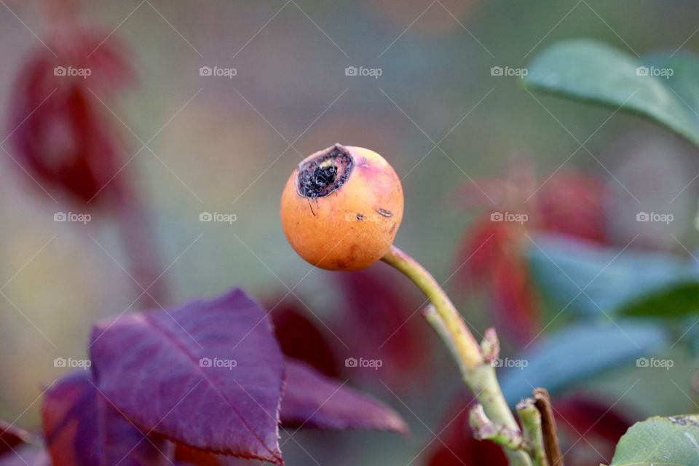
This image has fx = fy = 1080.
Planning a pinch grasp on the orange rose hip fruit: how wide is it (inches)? It measures about 0.5 inches.
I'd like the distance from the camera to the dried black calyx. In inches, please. It's about 4.7 inches away.
